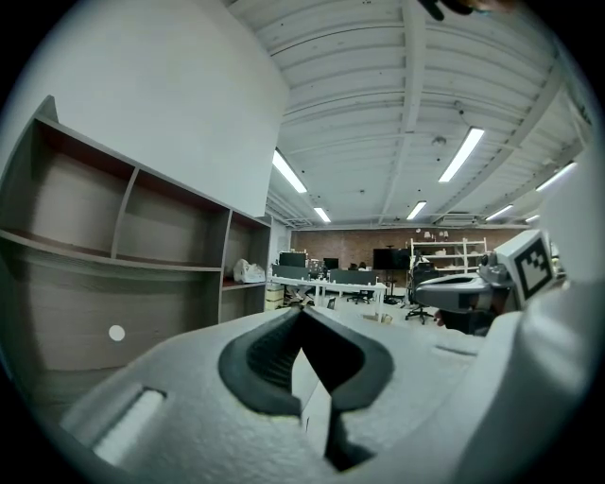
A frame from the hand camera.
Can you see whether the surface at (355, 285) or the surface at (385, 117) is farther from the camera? surface at (355, 285)
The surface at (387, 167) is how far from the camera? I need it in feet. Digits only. 7.5
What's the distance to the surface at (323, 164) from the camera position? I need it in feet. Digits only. 8.0
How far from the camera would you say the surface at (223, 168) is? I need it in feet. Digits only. 1.8
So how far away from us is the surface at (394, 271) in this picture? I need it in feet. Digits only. 14.4
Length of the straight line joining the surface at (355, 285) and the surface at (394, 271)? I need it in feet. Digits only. 10.5
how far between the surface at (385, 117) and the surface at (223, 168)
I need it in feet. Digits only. 6.7
